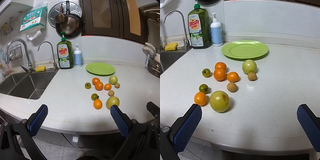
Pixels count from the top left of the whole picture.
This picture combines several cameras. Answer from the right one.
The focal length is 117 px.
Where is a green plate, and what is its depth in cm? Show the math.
Pixel: (245, 50)
Endpoints: (221, 51), (268, 48)
Apparent span = sqrt((268 - 221)**2 + (51 - 48)**2) = 47 px
Physical span ~ 22.0 cm
Distance from the camera = focal length * physical span / apparent span = 117 * 22.0 / 47 = 54.8 cm
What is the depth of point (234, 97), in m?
0.30
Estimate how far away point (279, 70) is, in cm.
41.7
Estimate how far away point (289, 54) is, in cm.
53.8
